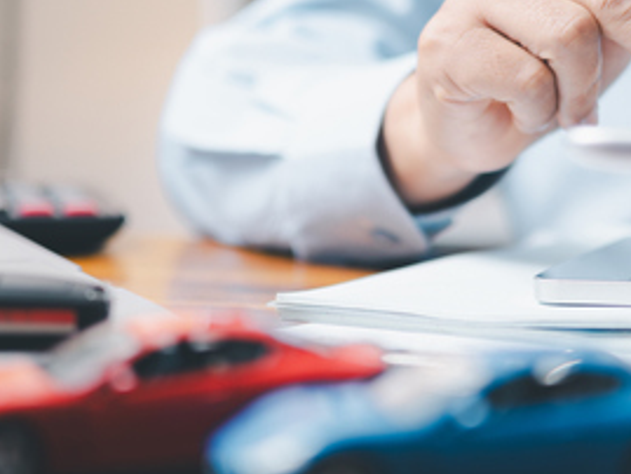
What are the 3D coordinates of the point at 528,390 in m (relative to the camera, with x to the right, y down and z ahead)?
(0.06, 0.04, 0.36)

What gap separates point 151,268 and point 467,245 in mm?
222

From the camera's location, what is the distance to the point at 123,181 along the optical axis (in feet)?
7.20

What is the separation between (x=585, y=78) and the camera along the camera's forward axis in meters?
0.66

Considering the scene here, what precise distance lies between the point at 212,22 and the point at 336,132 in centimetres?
91

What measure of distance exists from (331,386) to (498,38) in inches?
13.2

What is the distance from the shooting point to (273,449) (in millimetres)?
340

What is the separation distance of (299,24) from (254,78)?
68 millimetres

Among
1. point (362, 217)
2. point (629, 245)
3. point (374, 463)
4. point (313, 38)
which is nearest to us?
point (374, 463)

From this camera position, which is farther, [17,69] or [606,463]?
[17,69]

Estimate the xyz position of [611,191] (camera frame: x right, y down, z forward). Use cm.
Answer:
(21, -3, 95)

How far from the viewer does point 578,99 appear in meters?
0.68

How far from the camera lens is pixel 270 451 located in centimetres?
34

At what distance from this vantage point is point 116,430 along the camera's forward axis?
1.25ft

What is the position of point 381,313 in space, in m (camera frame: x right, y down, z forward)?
(0.03, 0.03, 0.57)

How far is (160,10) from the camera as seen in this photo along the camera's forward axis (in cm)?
212

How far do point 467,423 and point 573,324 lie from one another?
0.20 metres

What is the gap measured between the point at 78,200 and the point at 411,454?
60 cm

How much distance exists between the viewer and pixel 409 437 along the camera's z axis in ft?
1.10

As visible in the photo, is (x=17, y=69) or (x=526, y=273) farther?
(x=17, y=69)

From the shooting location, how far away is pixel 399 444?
0.34 metres

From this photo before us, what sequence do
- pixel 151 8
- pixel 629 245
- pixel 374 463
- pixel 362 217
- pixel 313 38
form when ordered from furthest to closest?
pixel 151 8 > pixel 313 38 > pixel 362 217 > pixel 629 245 > pixel 374 463
